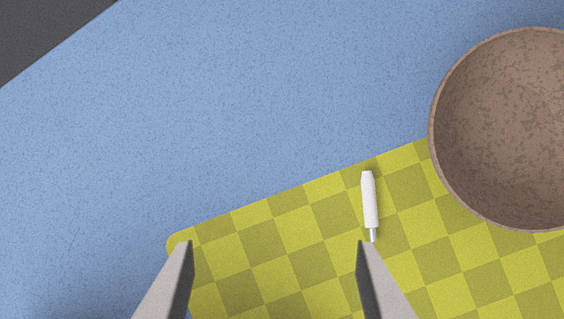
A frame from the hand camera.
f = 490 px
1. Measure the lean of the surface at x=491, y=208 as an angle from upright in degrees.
approx. 33 degrees
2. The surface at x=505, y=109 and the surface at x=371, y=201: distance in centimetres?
approx. 11.2 cm
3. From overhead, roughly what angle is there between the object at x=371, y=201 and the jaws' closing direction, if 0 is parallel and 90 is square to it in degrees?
approx. 84 degrees
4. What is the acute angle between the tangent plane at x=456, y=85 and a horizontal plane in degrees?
approx. 51 degrees
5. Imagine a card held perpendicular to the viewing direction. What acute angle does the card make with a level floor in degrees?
approx. 2 degrees
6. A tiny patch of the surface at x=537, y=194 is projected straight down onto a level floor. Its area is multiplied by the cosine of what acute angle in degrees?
approx. 48 degrees
